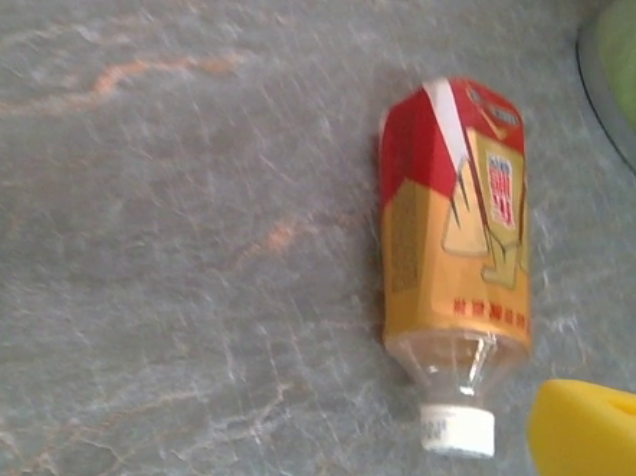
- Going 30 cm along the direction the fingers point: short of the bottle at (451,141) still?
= nope
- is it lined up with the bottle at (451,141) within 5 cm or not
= nope
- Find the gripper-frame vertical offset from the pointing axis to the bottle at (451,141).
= down: 2.5 cm
